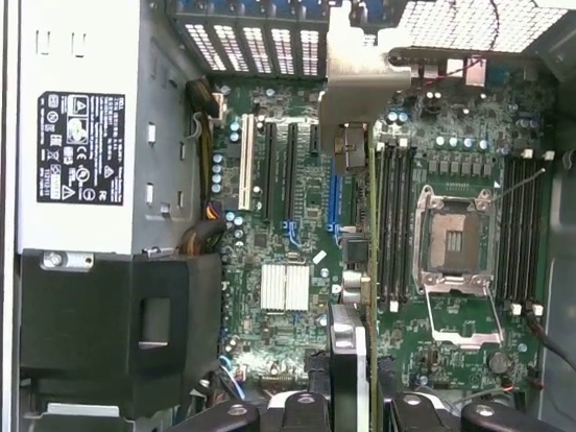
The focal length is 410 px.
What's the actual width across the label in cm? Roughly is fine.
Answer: 5 cm.
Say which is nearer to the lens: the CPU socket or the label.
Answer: The label.
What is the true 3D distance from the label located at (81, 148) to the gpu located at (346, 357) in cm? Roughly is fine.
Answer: 20 cm.
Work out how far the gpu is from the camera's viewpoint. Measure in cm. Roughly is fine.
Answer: 13 cm.
